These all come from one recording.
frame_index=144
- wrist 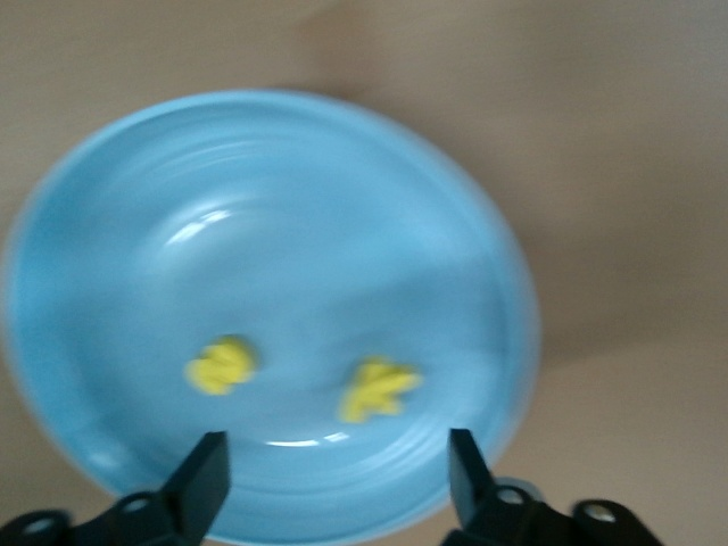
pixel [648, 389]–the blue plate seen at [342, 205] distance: 164 millimetres.
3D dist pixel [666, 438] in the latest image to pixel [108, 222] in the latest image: 265 millimetres.
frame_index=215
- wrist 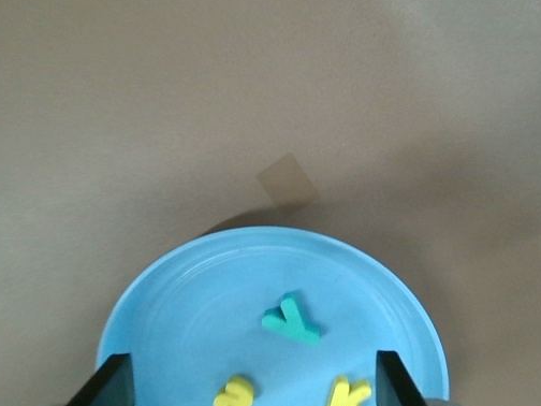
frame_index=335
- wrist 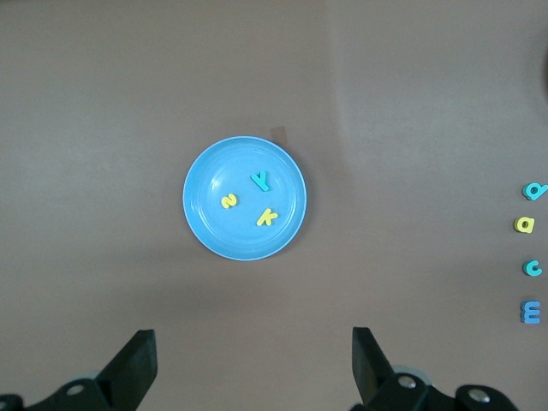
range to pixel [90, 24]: 545 millimetres.
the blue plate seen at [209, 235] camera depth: 547 millimetres.
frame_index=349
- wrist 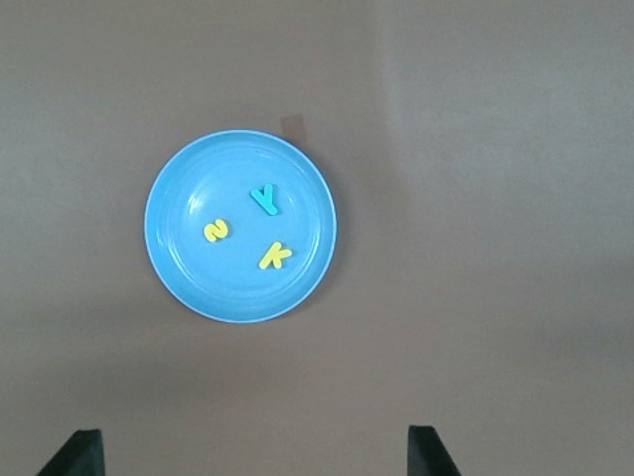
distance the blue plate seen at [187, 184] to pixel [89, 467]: 421 millimetres.
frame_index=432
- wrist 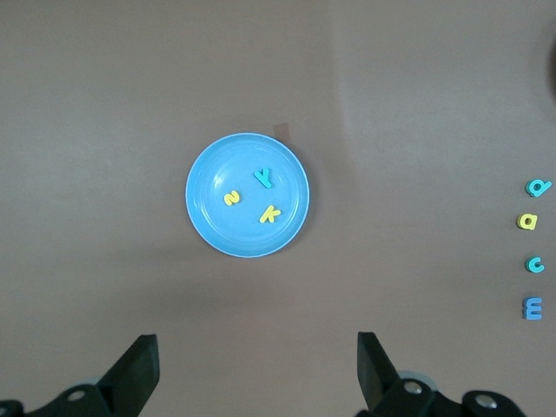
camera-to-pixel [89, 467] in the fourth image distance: 136 millimetres.
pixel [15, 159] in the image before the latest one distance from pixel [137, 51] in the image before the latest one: 180 millimetres.
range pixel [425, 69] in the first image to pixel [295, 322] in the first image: 109 millimetres.
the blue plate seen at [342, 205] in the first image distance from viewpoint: 165 millimetres.
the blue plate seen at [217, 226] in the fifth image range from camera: 558 millimetres.
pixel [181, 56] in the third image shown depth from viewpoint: 541 millimetres.
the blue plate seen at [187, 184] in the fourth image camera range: 534 millimetres.
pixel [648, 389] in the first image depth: 202 millimetres.
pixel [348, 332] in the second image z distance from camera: 242 millimetres.
